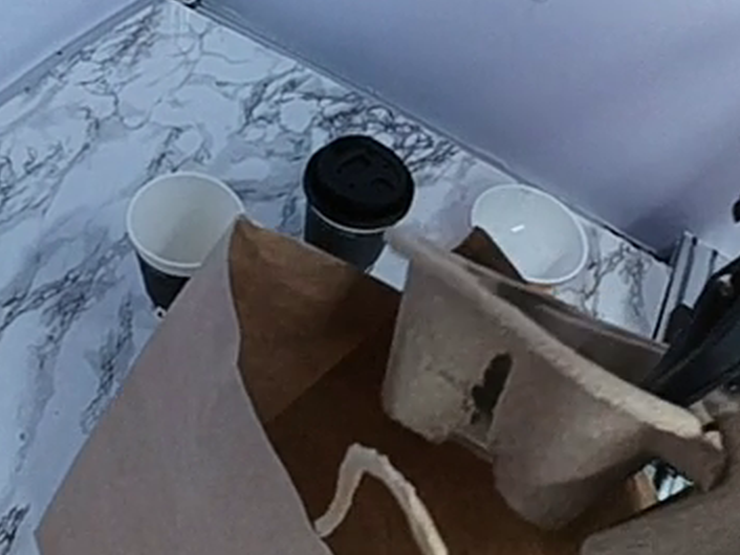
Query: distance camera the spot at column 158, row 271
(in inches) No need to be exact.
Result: Approximately 20 inches.
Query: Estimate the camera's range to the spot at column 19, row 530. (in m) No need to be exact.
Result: 0.45 meters, roughly.
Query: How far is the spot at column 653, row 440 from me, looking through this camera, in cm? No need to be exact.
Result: Depth: 13 centimeters.
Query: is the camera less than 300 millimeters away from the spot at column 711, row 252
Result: no
